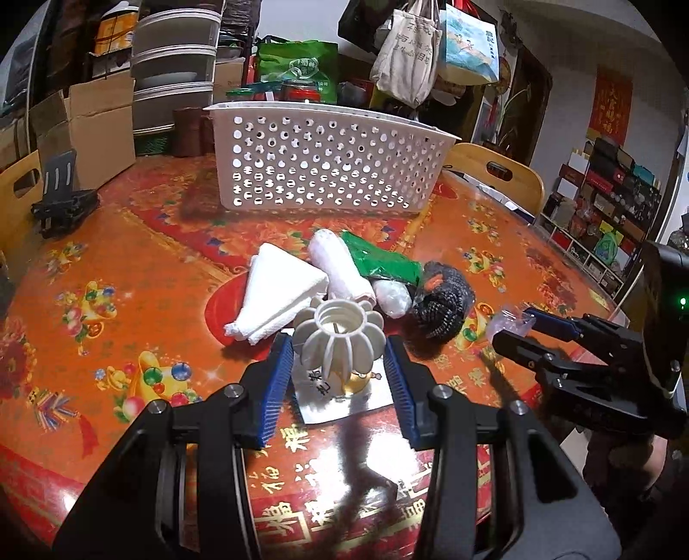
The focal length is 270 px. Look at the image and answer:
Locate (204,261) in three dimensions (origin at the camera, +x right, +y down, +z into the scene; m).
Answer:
(-0.117, -0.008, 0.213)

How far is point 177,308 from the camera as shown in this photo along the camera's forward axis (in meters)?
0.166

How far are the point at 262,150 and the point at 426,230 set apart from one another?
21.9cm

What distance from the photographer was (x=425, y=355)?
17.1 cm

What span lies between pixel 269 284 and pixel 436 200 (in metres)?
0.364

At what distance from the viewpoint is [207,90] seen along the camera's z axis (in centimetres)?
48.8

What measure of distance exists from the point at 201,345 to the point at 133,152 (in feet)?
1.732

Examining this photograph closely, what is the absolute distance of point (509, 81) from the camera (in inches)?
61.90

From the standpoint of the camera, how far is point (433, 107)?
97.9 centimetres

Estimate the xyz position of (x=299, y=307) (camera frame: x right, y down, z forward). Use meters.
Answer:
(-0.024, 0.023, 0.164)

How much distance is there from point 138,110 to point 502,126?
2636 mm

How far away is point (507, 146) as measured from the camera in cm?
178.1

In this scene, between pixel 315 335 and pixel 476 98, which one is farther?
pixel 476 98

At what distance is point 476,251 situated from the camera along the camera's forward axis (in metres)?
0.305

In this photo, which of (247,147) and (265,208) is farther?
(265,208)

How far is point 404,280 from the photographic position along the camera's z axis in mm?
194

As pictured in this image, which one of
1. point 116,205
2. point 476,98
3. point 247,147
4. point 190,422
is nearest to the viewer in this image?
point 190,422

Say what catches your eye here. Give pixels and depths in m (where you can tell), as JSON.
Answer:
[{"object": "white perforated basket", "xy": [327, 164], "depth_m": 0.263}, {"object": "folded white cloth", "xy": [280, 297], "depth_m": 0.157}, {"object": "white ribbed ball", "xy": [340, 340], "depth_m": 0.103}, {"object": "black stand", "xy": [65, 203]}, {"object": "rolled white towel", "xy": [340, 267], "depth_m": 0.187}, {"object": "worktop", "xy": [129, 267], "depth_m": 0.186}]
